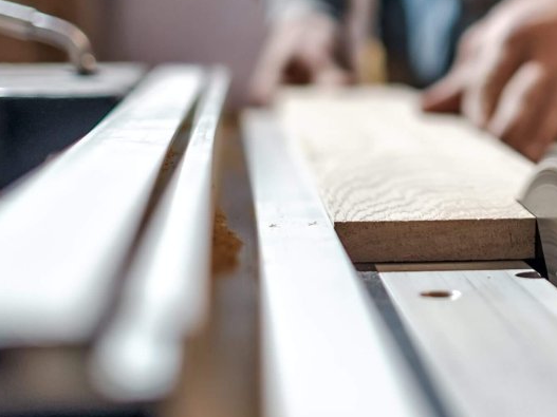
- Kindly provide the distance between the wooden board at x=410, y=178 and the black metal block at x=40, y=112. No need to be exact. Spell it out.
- two hundred eight millimetres
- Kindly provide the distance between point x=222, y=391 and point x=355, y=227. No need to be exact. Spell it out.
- one hundred seventy-six millimetres
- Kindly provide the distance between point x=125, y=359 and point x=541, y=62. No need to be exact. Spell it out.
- six hundred three millimetres
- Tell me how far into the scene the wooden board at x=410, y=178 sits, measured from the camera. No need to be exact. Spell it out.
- seven hundred forty-two millimetres
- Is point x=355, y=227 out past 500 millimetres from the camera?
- yes
